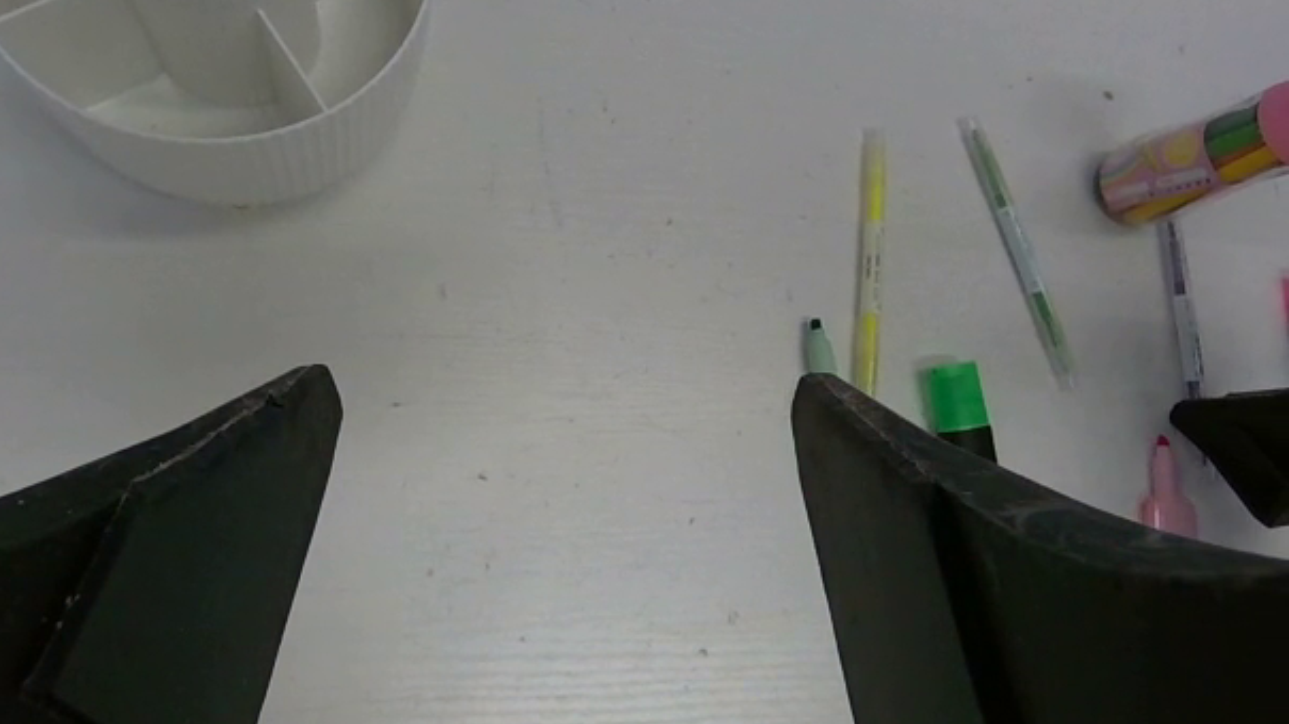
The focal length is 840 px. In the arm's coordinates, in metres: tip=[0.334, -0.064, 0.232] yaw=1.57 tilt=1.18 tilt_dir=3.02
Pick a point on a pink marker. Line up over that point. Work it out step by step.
Pink marker: pixel (1168, 512)
Where the gripper would land: (436, 470)
Gap right in the image: about 0.372 m
Gap up in the image: about -0.014 m
Image right, in the arm's axes = (cos(yaw), sin(yaw)) = (cos(1.57), sin(1.57)) = (0.001, 1.000)
Image up, in the arm's axes = (-sin(yaw), cos(yaw)) = (-1.000, 0.001)
Move = gap right * image right + gap up * image up = 0.372 * (0.001, 1.000) + (-0.014) * (-1.000, 0.001) = (0.014, 0.372) m
Goal = tip + move = (0.334, -0.064) + (0.014, 0.372) = (0.348, 0.308) m
Length of the move = sqrt(0.014^2 + 0.372^2) = 0.372 m
Lined up before moving (within 0.02 m)? 0.372 >= 0.02, so no
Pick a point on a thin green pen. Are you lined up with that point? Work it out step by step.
Thin green pen: pixel (983, 158)
Where the gripper would land: (436, 470)
Gap right in the image: about 0.282 m
Gap up in the image: about 0.172 m
Image right, in the arm's axes = (cos(yaw), sin(yaw)) = (cos(1.57), sin(1.57)) = (0.001, 1.000)
Image up, in the arm's axes = (-sin(yaw), cos(yaw)) = (-1.000, 0.001)
Move = gap right * image right + gap up * image up = 0.282 * (0.001, 1.000) + 0.172 * (-1.000, 0.001) = (-0.172, 0.282) m
Goal = tip + move = (0.334, -0.064) + (-0.172, 0.282) = (0.162, 0.218) m
Length of the move = sqrt((-0.172)^2 + 0.282^2) = 0.330 m
Lined up (within 0.02 m)? 0.330 >= 0.02, so no
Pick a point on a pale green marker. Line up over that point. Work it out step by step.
Pale green marker: pixel (817, 350)
Where the gripper would land: (436, 470)
Gap right in the image: about 0.175 m
Gap up in the image: about 0.060 m
Image right, in the arm's axes = (cos(yaw), sin(yaw)) = (cos(1.57), sin(1.57)) = (0.001, 1.000)
Image up, in the arm's axes = (-sin(yaw), cos(yaw)) = (-1.000, 0.001)
Move = gap right * image right + gap up * image up = 0.175 * (0.001, 1.000) + 0.060 * (-1.000, 0.001) = (-0.060, 0.175) m
Goal = tip + move = (0.334, -0.064) + (-0.060, 0.175) = (0.274, 0.111) m
Length of the move = sqrt((-0.060)^2 + 0.175^2) = 0.185 m
Lined up before moving (within 0.02 m)? 0.185 >= 0.02, so no
